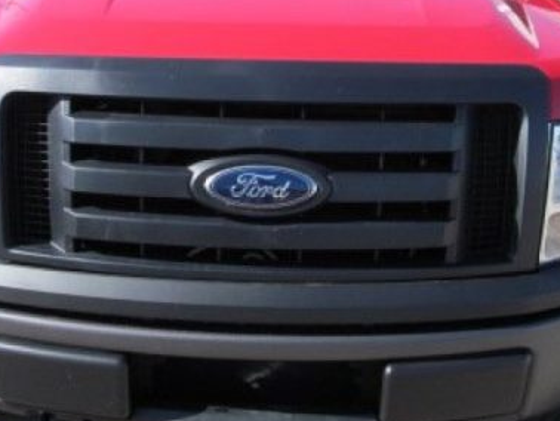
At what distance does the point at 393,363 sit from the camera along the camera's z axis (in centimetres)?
210

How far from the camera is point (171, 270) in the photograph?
2106mm

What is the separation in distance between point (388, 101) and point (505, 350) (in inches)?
25.1

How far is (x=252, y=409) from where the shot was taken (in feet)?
7.11

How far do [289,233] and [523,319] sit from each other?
23.3 inches

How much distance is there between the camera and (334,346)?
208cm

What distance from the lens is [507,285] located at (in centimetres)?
217

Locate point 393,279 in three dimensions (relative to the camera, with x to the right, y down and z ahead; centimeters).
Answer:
(26, 16, 215)

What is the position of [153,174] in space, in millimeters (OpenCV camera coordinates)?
(-291, -84, 2077)

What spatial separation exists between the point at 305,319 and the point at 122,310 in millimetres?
417

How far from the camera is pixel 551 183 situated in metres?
2.17

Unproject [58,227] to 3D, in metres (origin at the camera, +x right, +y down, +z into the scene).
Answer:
(-0.53, 0.04, 2.15)

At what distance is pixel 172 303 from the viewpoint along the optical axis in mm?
2076

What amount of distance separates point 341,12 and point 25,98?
83 cm

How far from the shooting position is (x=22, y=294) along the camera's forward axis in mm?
2109

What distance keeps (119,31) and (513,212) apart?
1.03m

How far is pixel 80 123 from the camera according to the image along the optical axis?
2.06m

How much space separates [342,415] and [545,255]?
614 mm
